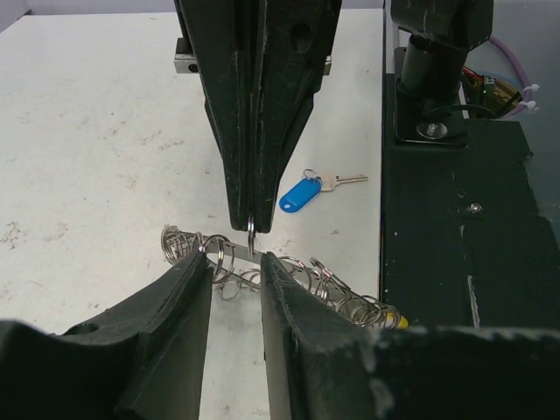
The spot at (49, 322) is at a depth of eleven inches.
The spot at (208, 21) and the spot at (305, 304) differ in depth, and the closer of them is the spot at (305, 304).
Seen from the camera, the spot at (174, 331) lies at a depth of three inches.
Ranking the spot at (98, 18) and the spot at (193, 124) by depth, the farther comes out as the spot at (98, 18).
The camera sees the spot at (455, 183) at a depth of fifteen inches.
